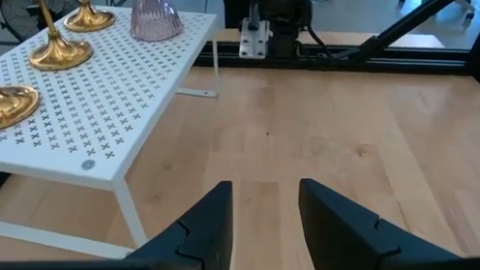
Q1. Robot self-check: advance 20 centimetres in gripper direction; still short of the brass holder located at (4, 105)?
A1. no

Q2. Figure out whether the brass holder located at (4, 105) lies left or right of the hand. Reply in plain English.
A2. To grasp the brass holder located at (4, 105), the jaws have to slide left.

